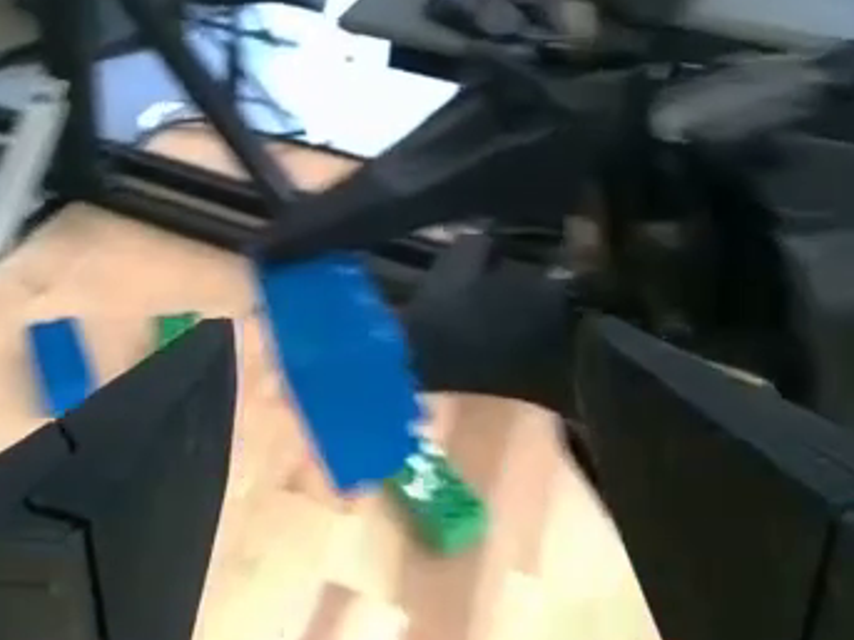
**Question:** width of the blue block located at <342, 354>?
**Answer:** 2.4 cm or so.

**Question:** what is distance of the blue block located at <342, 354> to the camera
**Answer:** About 15.4 cm.

